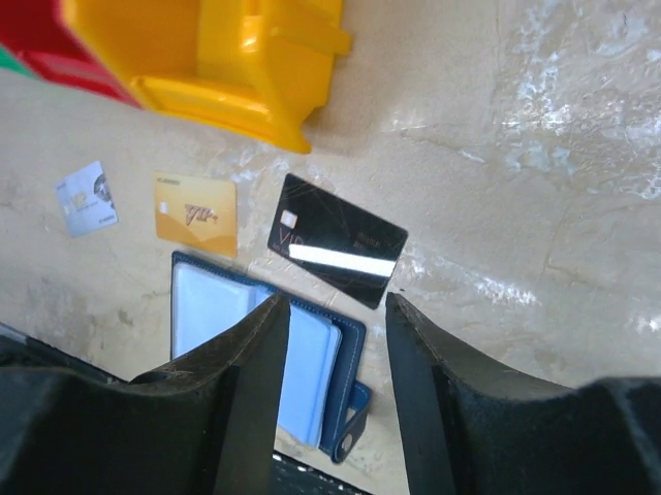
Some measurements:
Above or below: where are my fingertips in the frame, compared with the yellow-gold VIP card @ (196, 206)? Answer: below
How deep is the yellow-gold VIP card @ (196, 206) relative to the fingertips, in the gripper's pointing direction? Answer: about 133 mm
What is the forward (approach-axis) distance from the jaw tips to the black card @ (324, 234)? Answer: about 85 mm
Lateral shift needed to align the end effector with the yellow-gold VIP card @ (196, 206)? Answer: 102 mm to the left
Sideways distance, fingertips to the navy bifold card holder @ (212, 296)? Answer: 87 mm to the left
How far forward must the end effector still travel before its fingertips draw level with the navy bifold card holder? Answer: about 77 mm
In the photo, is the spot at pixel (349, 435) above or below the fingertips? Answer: below
